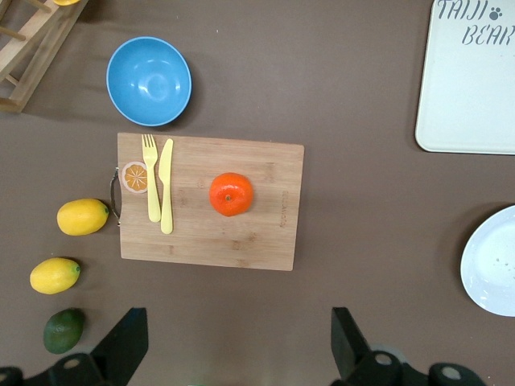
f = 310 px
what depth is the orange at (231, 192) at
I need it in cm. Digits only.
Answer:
50.4
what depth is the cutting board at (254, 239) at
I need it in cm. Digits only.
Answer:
58.0
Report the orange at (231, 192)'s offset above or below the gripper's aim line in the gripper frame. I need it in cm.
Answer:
up 3.8
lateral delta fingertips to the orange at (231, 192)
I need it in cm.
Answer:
left 3.7
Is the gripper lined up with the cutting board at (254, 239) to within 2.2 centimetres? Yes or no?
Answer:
no
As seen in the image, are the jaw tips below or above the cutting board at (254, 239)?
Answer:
below
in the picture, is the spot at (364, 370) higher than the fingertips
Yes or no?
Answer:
no
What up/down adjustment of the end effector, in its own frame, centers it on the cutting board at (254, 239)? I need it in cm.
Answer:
down 5.4
